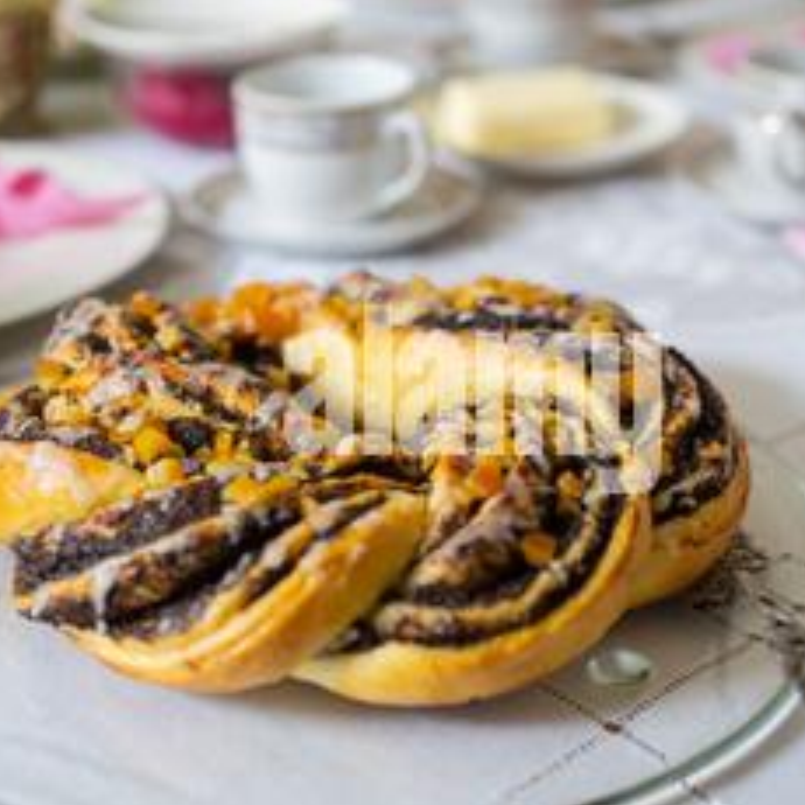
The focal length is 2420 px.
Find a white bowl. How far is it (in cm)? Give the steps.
Position in the image: (211, 19)
Edge pixels: (71, 26), (348, 12)
Apparent size = √((348 - 71)² + (26 - 12)²) = 277 px
True size ≈ 13.8 cm
Depth = focal length × true size / apparent size = 2420 × 13.8 / 277 = 120.6 cm
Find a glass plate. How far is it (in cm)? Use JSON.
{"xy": [292, 736], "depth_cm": 73.4}
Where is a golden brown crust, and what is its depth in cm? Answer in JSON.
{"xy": [358, 547], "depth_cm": 72.1}
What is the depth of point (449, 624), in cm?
72.2
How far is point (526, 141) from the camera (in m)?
1.14
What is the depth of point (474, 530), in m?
0.73
